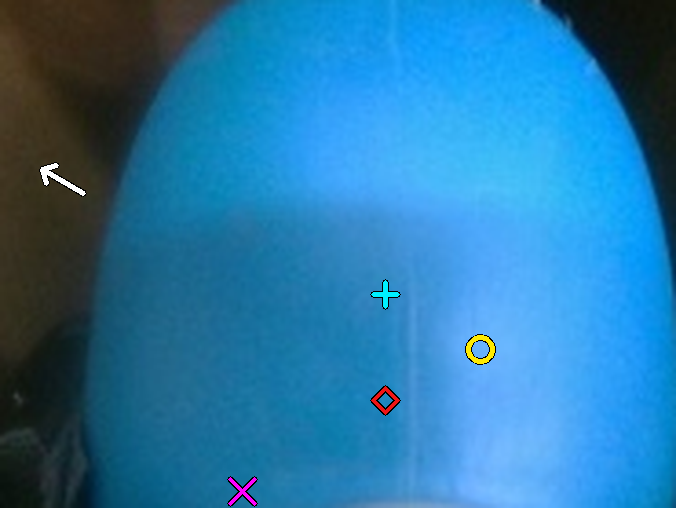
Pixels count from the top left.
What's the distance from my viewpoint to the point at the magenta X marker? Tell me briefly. Somewhere near 6.8 cm.
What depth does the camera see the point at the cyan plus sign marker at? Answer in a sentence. It's 6.9 cm away.
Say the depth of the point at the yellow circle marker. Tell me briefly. Estimated at 6.9 cm.
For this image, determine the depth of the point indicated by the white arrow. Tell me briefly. 9.1 cm or so.
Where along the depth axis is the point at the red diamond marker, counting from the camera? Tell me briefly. About 6.8 cm from the camera.
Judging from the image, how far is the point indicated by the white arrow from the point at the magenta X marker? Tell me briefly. Close to 4.7 cm.
